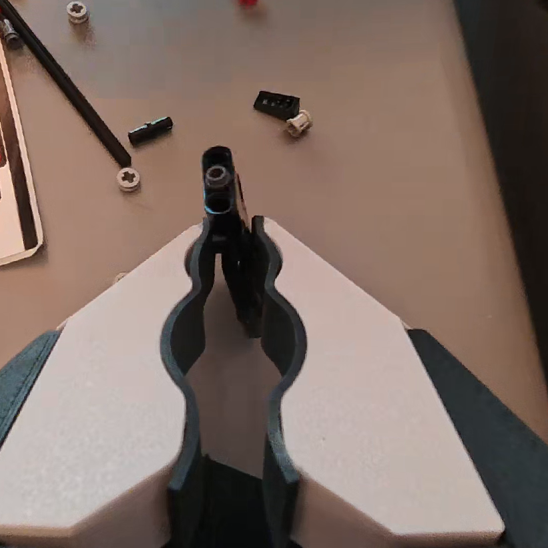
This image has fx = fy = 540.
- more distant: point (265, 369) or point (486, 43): point (486, 43)
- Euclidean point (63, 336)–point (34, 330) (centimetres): 8
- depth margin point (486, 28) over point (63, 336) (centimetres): 14
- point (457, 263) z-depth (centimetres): 20
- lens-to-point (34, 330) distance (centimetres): 16
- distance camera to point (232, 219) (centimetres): 13
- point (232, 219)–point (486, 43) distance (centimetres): 17
